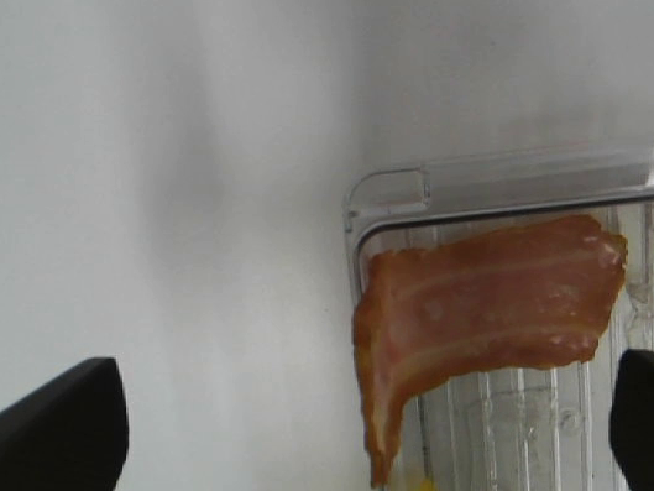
Are my finger tips less than 20 cm off from the bacon at pixel (488, 314)? -> yes
